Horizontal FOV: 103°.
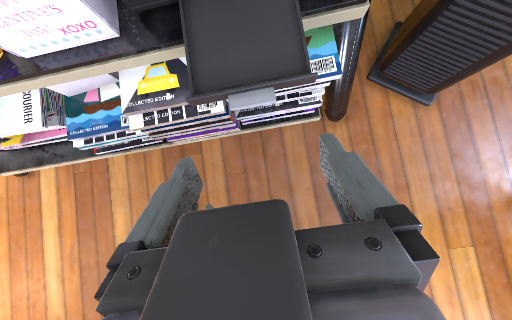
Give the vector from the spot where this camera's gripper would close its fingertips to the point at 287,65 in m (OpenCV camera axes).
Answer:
(0.033, -0.102, 0.060)

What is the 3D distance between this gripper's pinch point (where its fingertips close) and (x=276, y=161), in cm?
42.2

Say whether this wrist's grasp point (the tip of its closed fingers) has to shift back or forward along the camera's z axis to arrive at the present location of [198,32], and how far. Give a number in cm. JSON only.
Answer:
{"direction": "forward", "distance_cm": 7.4}

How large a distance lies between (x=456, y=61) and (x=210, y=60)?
475 millimetres

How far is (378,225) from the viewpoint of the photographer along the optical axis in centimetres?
6.7

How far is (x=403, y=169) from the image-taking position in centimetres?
53.9

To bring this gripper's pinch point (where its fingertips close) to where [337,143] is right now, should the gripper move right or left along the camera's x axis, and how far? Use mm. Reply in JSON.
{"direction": "right", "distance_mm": 52}

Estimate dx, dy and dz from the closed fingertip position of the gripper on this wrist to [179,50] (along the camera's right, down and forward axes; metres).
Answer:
(-0.102, -0.146, 0.112)

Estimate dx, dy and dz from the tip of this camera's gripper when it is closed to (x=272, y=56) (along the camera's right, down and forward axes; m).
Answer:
(0.017, -0.113, 0.063)

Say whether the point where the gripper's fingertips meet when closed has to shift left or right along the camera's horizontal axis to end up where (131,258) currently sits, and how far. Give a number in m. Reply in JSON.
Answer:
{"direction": "left", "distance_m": 0.046}

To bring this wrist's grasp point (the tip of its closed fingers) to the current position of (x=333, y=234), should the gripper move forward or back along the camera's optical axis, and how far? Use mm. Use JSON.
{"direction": "back", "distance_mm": 91}

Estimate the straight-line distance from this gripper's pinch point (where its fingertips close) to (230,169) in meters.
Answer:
0.437

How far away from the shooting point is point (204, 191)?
591mm

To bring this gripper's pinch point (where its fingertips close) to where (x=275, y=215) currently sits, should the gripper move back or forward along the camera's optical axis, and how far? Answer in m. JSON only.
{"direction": "back", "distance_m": 0.108}

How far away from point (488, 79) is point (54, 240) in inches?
51.87

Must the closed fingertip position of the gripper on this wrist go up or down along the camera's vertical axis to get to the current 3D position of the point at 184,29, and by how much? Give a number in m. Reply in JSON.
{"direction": "up", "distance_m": 0.148}

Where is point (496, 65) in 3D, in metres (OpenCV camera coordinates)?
(0.632, -0.248, 0.536)

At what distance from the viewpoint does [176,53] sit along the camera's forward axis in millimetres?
275

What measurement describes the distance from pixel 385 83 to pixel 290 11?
0.447 m

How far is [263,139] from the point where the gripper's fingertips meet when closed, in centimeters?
43.2
